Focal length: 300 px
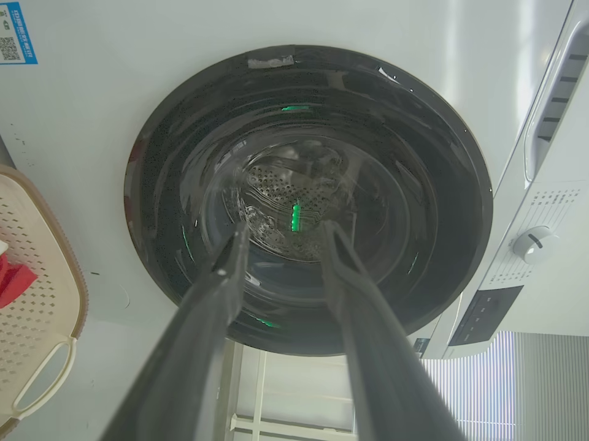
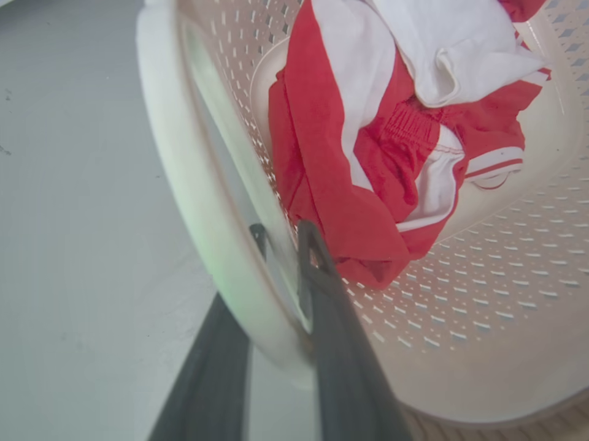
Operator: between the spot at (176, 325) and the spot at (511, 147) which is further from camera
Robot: spot at (176, 325)
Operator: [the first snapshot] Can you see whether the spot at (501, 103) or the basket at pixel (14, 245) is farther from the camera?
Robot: basket at pixel (14, 245)
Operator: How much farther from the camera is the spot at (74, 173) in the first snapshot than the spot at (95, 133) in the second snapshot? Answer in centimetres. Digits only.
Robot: 21.4
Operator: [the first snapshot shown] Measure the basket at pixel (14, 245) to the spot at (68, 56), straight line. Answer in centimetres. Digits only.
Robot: 26.8
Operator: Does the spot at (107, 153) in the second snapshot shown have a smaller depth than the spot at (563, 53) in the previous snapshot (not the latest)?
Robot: yes
